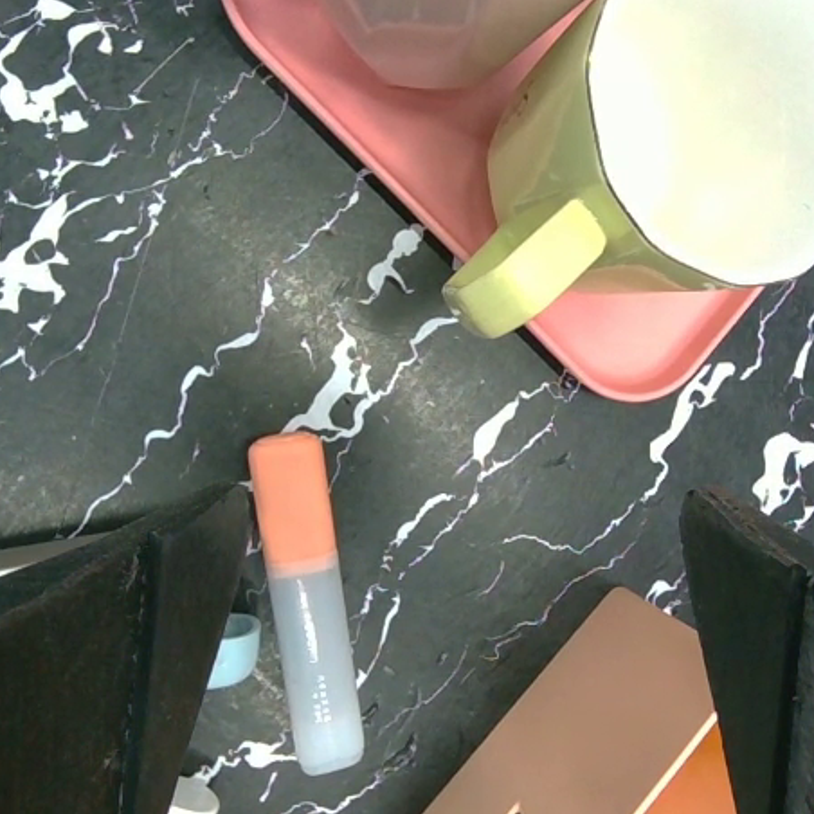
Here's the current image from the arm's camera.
**Looking at the highlighter pen, how wide is it? Reply in plain English.**
Maybe 2.3 centimeters.

**How long is the highlighter pen from one end to the other? Reply in plain English.**
Around 11.7 centimeters, longest side.

**Compute the depth of the highlighter pen in camera coordinates. Reply in plain English.**
The highlighter pen sits about 25.1 centimeters away.

